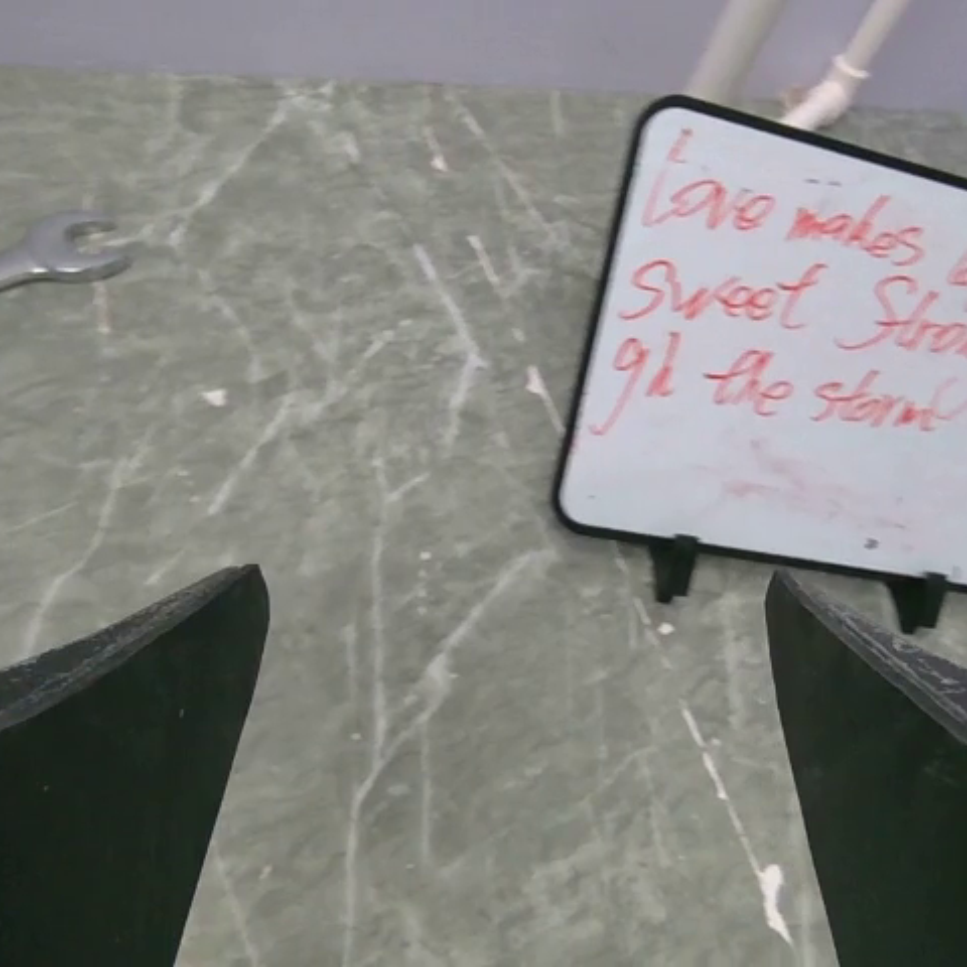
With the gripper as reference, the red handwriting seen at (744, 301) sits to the right.
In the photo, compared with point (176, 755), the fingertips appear higher.
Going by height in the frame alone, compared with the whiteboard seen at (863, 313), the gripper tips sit lower.
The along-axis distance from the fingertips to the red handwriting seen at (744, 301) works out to 10 in.
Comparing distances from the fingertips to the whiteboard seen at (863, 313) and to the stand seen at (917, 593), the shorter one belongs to the whiteboard.
